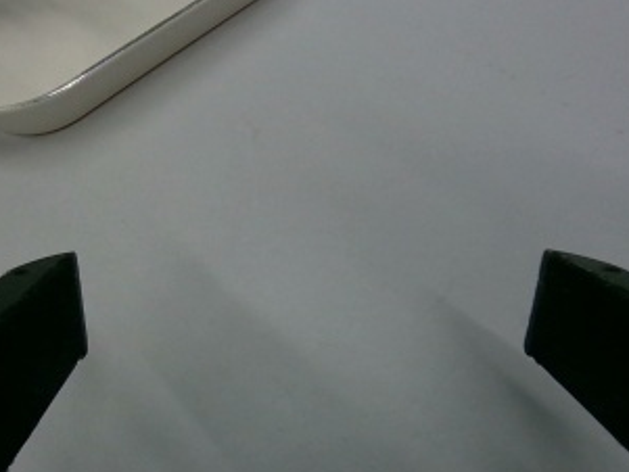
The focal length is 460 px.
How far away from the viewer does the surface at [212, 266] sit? 12.4 centimeters.
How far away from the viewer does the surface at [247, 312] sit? 11.7 centimeters.
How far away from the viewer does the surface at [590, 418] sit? 10.6 centimeters.
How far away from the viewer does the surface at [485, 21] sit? 18.0 centimeters.
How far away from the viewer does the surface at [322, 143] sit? 14.8 centimeters.
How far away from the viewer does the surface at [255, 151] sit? 14.6 centimeters.
